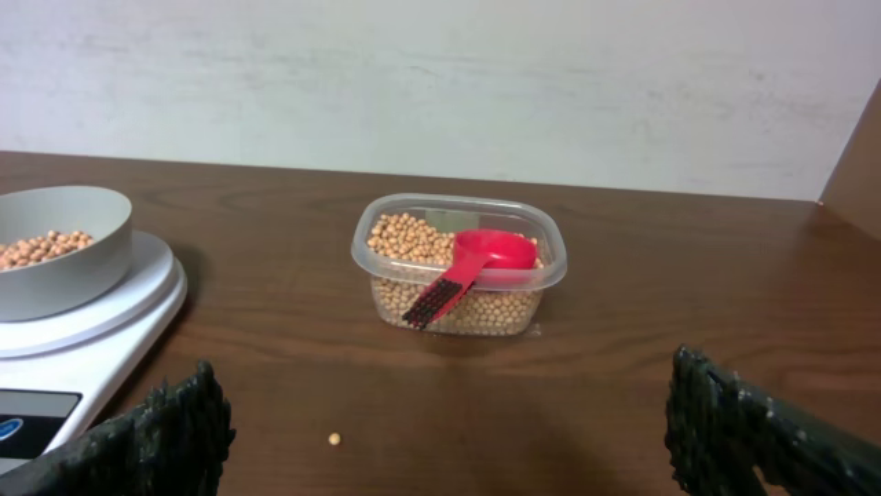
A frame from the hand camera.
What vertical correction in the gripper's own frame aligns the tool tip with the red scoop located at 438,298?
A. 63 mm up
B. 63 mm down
B
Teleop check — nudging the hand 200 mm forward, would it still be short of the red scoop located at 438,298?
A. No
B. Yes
A
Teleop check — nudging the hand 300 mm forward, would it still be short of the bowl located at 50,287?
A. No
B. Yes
A
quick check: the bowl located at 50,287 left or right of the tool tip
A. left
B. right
A
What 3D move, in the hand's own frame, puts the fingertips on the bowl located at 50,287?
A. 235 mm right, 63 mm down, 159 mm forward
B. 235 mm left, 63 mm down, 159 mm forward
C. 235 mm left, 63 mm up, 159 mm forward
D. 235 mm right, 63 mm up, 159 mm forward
B
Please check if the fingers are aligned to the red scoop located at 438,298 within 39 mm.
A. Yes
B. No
B
